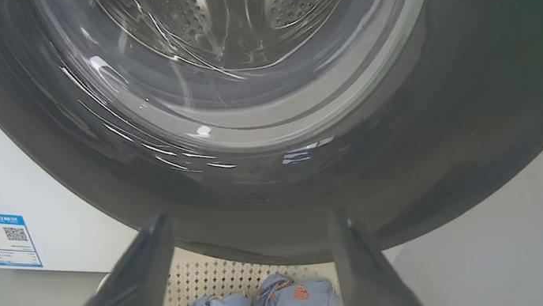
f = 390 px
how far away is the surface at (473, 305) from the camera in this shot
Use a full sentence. The surface at (473, 305) has a depth from the camera of 60.7 centimeters.
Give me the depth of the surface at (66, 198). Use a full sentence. The range from the camera to the surface at (66, 198) is 44.7 centimeters.
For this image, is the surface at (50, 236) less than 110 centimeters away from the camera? yes
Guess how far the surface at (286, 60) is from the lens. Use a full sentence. The picture puts the surface at (286, 60) at a depth of 39.3 centimeters.
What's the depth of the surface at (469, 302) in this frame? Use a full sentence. Relative to the camera, the surface at (469, 302) sits at a depth of 61.0 centimeters.
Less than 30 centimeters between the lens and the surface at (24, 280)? no
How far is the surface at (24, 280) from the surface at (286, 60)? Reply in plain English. Straight-line distance, the surface at (24, 280) to the surface at (286, 60): 47.3 centimeters.
